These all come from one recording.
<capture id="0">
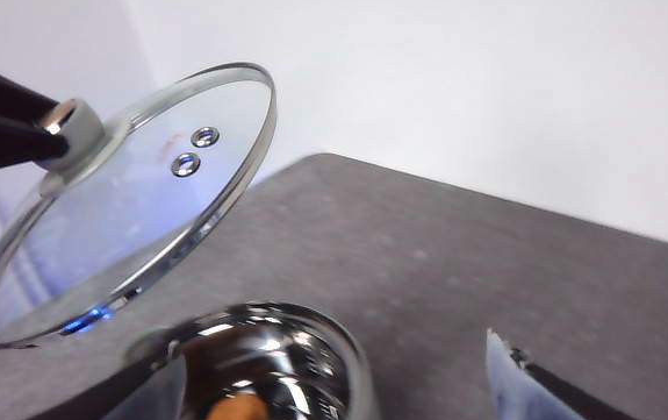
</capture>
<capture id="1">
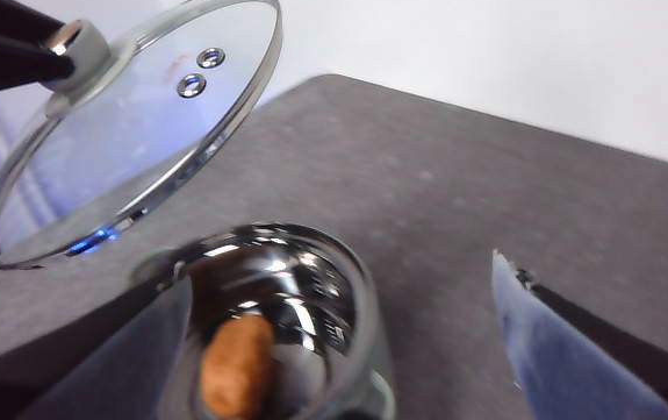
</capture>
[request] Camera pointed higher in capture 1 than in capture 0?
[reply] no
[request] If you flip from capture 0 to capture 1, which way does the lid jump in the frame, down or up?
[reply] up
